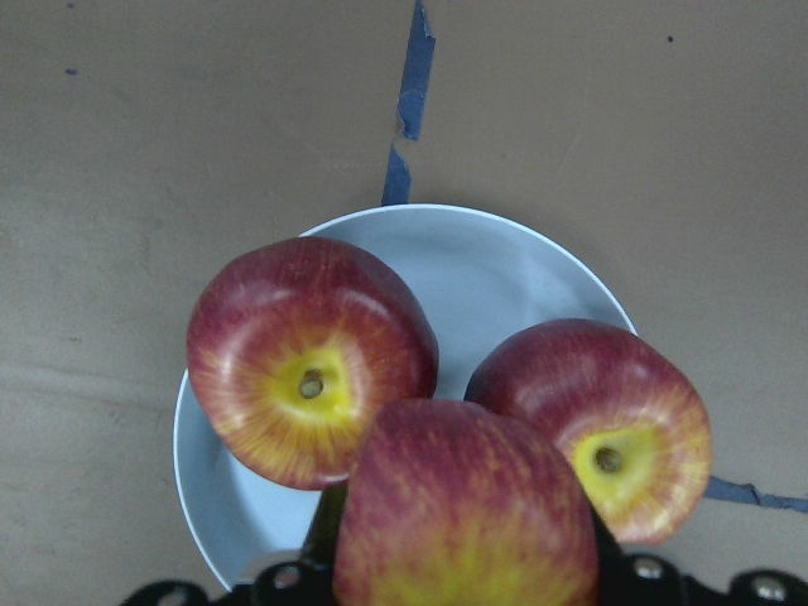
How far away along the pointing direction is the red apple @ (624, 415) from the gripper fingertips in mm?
13 mm.

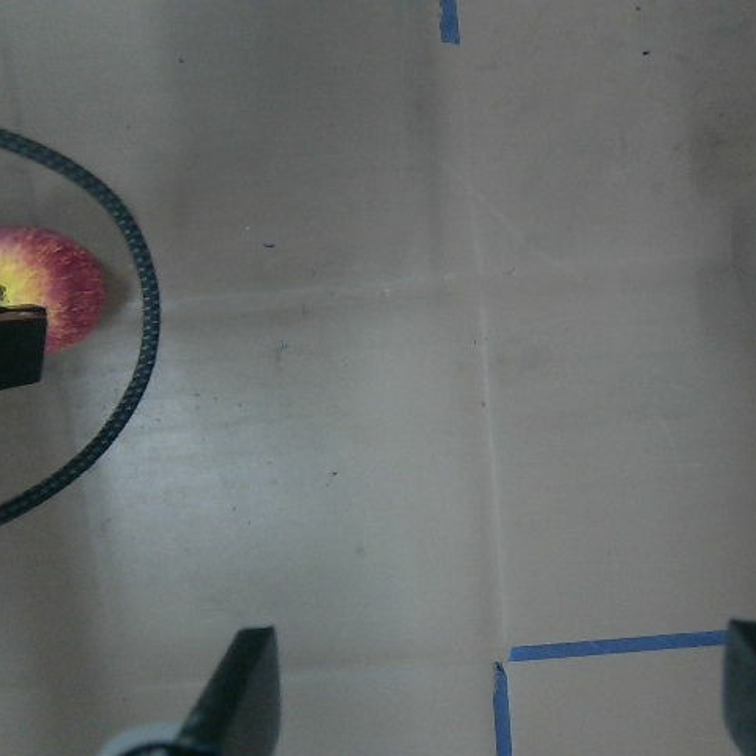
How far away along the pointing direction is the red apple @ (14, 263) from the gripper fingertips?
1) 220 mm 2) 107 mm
1

